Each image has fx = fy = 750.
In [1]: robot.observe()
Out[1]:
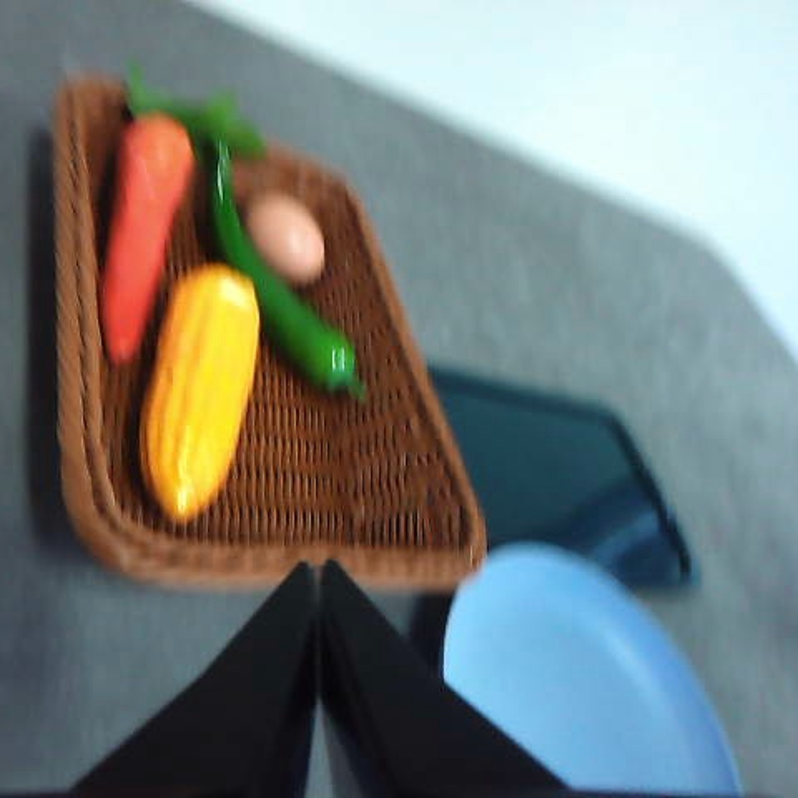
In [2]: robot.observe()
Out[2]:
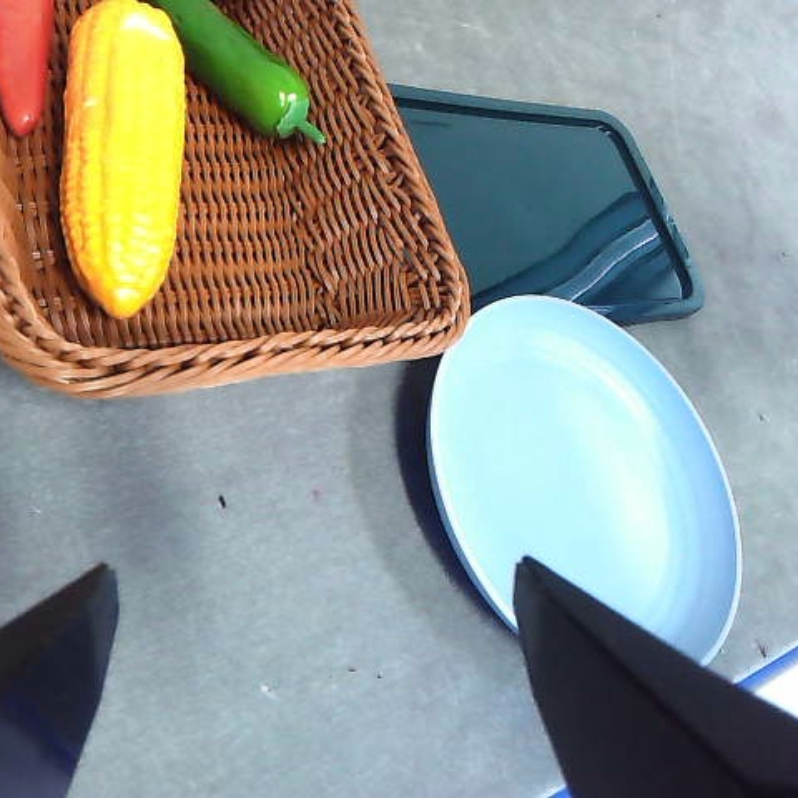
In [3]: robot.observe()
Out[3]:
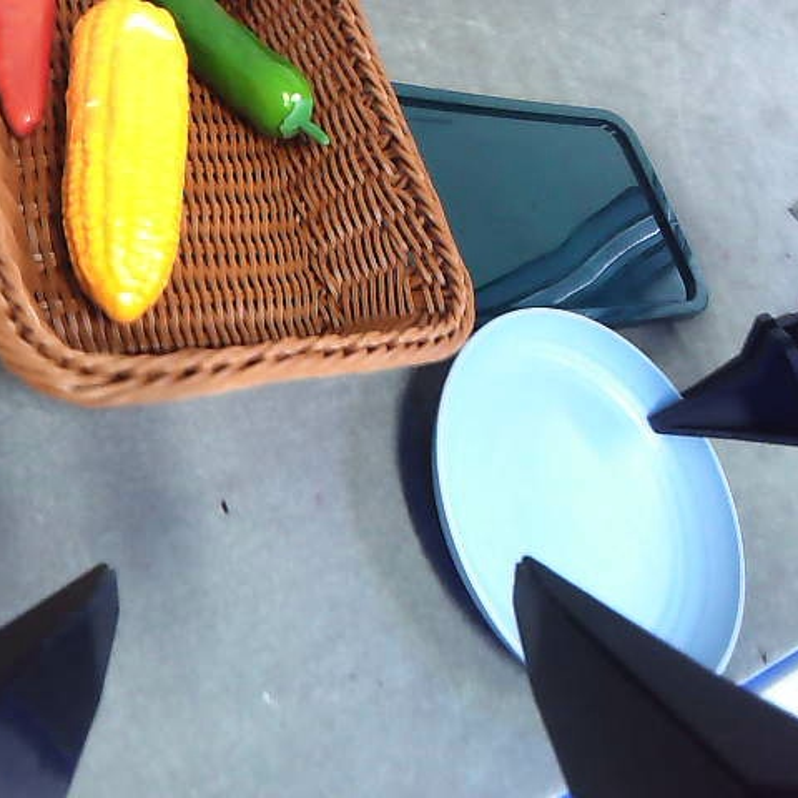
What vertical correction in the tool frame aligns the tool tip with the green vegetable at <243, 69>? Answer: 9.1 cm up
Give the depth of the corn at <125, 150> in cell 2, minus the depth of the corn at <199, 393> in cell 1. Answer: -4.6 cm
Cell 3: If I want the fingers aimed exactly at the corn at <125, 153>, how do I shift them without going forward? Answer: 7.1 cm to the left, 5.8 cm up
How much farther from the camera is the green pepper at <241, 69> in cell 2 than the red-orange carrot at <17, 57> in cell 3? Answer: 5.2 cm
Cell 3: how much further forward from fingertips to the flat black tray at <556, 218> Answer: 38.6 cm
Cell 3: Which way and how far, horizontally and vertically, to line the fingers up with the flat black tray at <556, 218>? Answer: 15.0 cm to the right, 1.1 cm up
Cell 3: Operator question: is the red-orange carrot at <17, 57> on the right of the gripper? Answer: no
